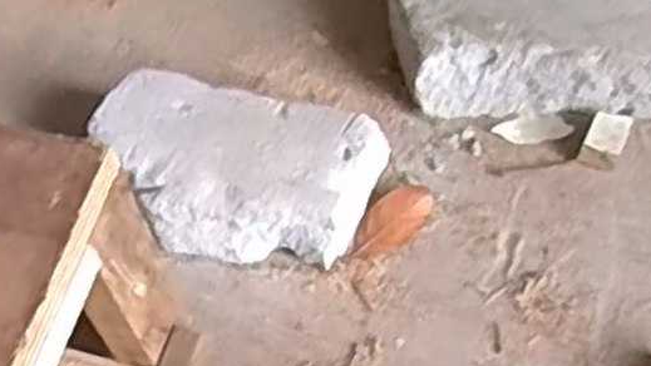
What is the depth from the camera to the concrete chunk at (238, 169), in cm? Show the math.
Opposite edges: (86, 128), (372, 192)
Physical span parallel to the image plane ≈ 22.2 cm
Apparent span = √((372 − 86)² + (192 − 128)²) = 293 px
Focal length ≈ 960 px
Depth = focal length × physical span / apparent span = 960 × 22.2 / 293 = 72.7 cm
